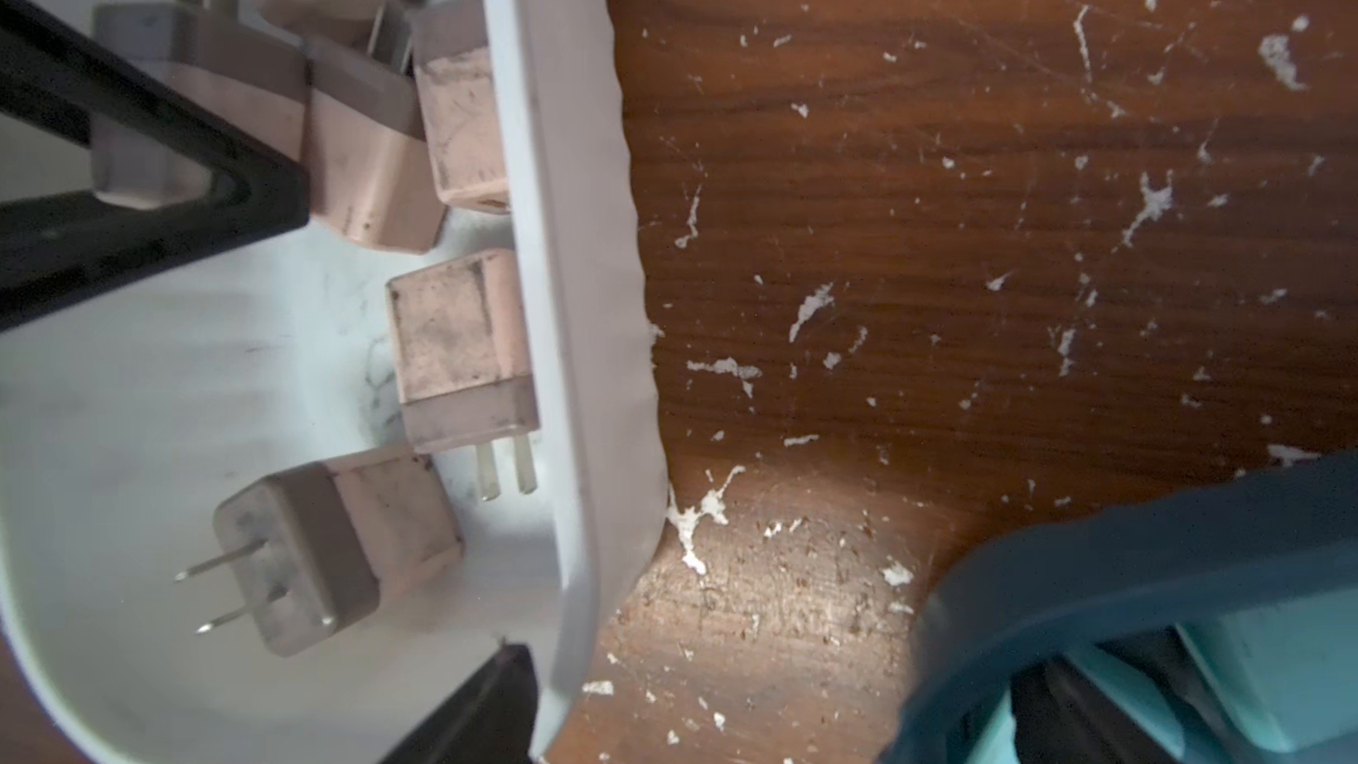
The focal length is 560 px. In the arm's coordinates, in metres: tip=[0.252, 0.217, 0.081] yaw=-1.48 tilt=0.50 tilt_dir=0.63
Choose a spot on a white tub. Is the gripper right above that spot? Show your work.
White tub: at (211, 375)
Going straight down, the gripper lands at: (820, 545)
Error right in the image ≈ -0.183 m
Error up in the image ≈ 0.042 m
Image right, in the arm's axes = (cos(yaw), sin(yaw)) = (cos(-1.48), sin(-1.48)) = (0.091, -0.996)
Image up, in the arm's axes = (-sin(yaw), cos(yaw)) = (0.996, 0.091)
Move = error right × image right + error up × image up = -0.183 × (0.091, -0.996) + 0.042 × (0.996, 0.091) = (0.025, 0.186) m
Goal = tip + move = (0.252, 0.217) + (0.025, 0.186) = (0.277, 0.403) m
Distance to move = √(0.025² + 0.186²) = 0.188 m
Lined up (within 0.02 m)? 0.188 ≥ 0.02, so no
